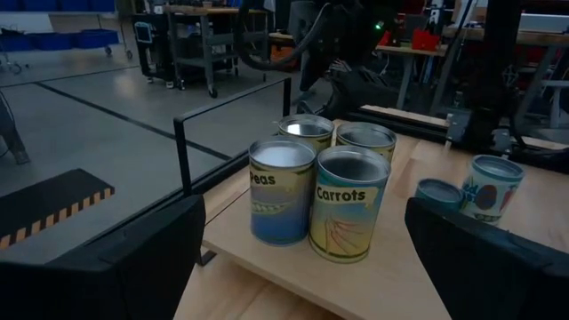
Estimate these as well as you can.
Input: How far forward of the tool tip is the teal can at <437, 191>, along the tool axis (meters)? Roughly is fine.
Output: about 0.30 m
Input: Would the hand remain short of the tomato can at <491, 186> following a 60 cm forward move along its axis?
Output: no
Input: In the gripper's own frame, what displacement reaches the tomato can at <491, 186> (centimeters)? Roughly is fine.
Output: right: 27 cm, down: 11 cm and forward: 26 cm
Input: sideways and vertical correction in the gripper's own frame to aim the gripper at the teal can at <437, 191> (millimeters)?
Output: right: 220 mm and down: 135 mm
